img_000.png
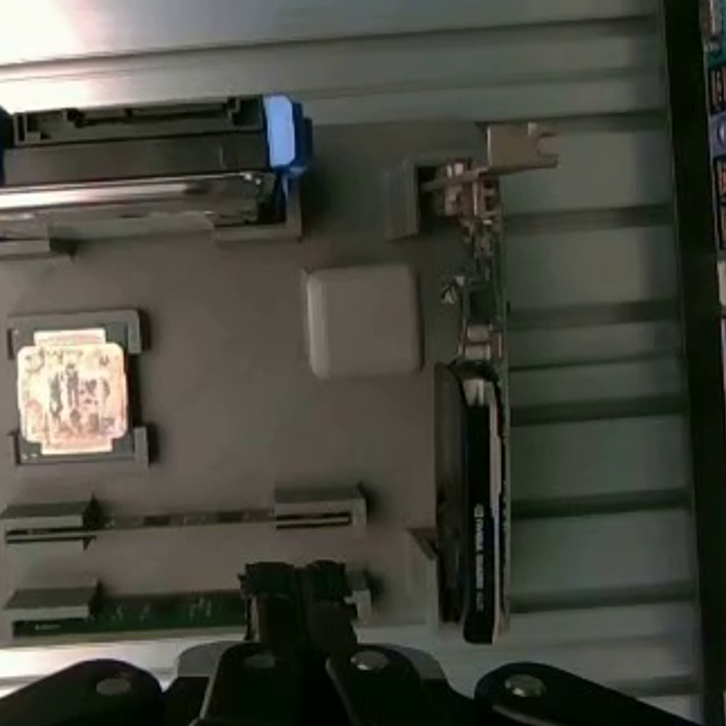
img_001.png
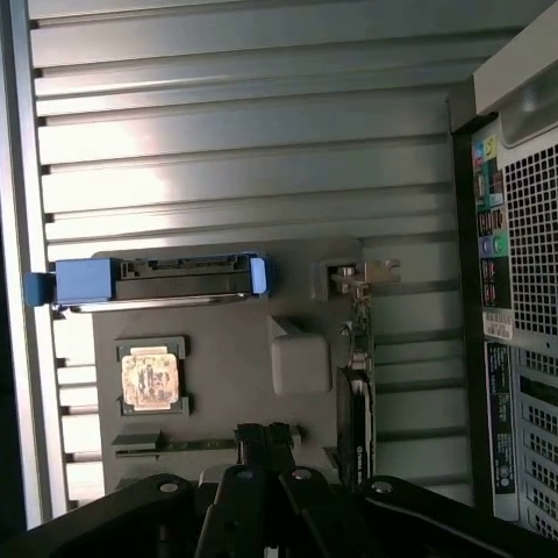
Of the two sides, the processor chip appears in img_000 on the left.
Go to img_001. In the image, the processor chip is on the left.
